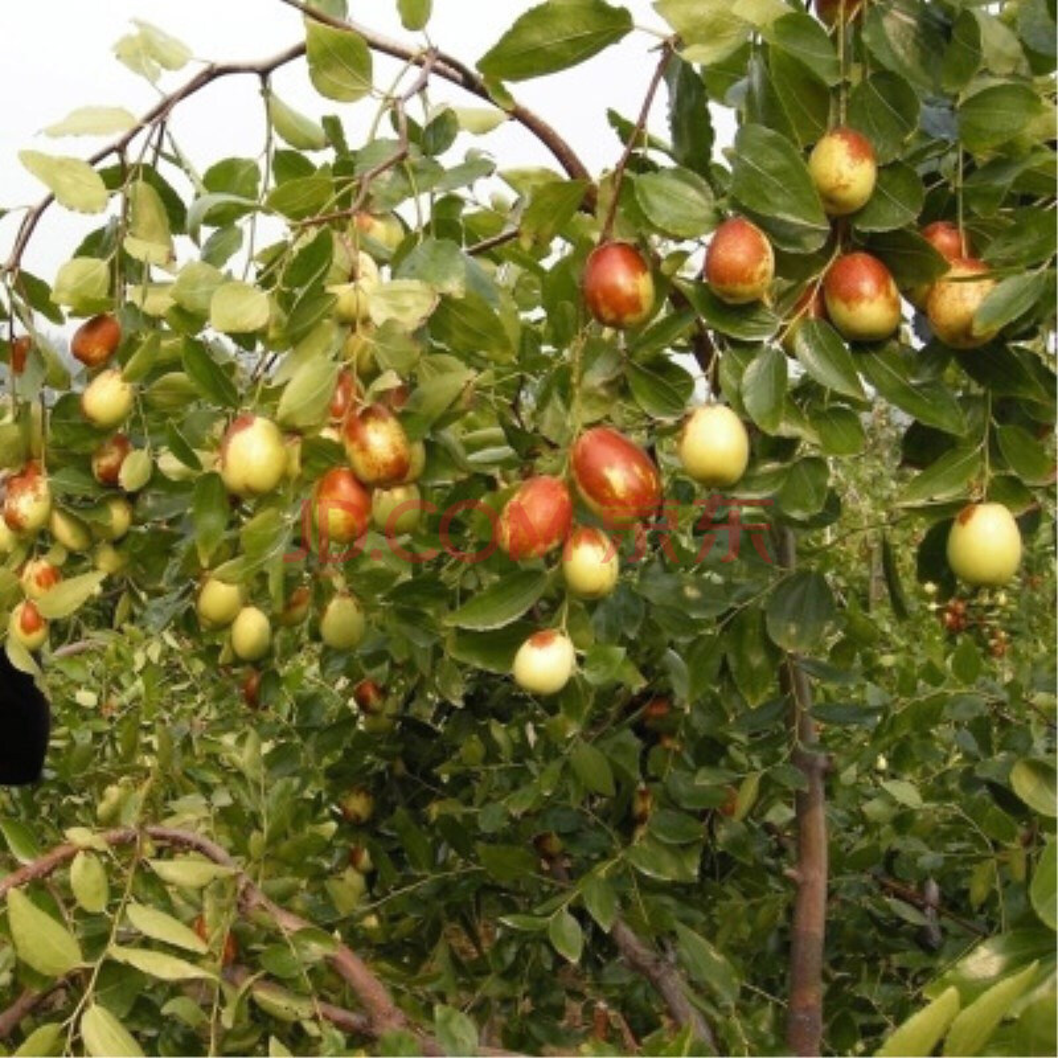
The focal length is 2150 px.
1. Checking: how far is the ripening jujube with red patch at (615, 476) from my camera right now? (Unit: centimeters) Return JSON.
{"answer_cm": 87.5}
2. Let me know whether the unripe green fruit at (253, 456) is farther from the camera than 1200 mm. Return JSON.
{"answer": false}
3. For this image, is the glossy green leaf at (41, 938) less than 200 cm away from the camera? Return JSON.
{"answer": true}
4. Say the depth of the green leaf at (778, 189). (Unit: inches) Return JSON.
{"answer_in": 32.1}
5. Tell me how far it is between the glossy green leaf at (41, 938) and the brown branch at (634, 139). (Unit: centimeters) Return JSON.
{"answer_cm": 40.9}
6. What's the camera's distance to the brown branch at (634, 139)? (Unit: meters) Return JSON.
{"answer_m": 0.865}
